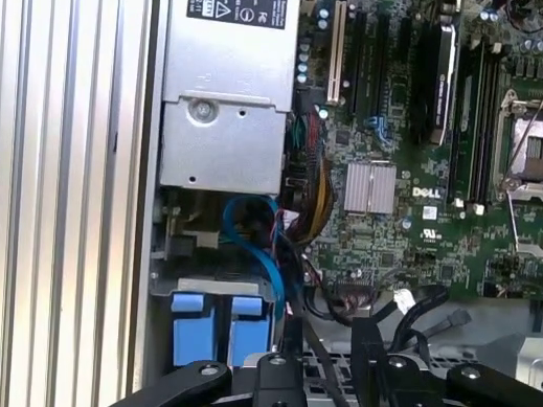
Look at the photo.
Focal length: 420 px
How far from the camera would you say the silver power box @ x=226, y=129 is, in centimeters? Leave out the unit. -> 21.6
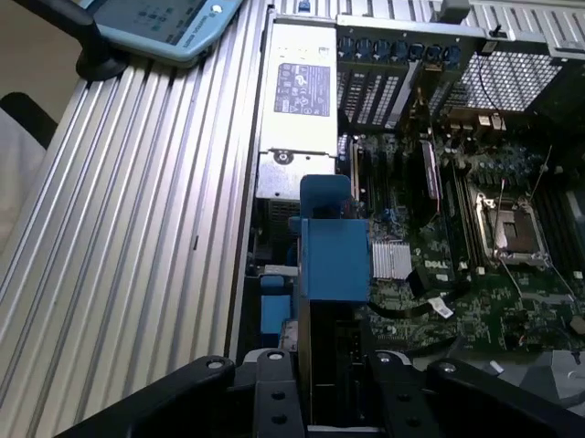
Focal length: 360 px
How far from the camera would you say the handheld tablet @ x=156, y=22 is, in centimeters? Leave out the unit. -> 55.6
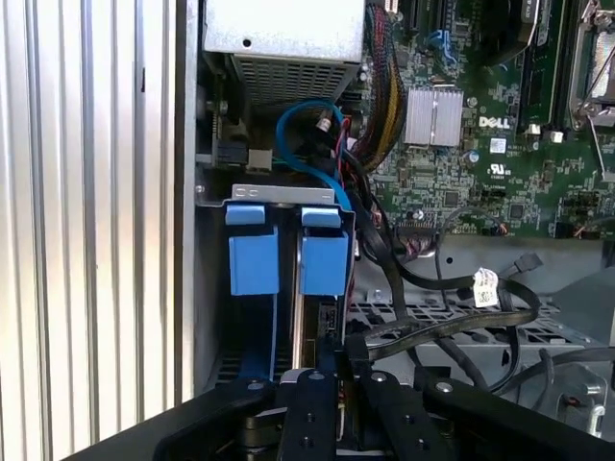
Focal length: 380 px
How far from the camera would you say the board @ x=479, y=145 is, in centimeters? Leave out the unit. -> 30.5
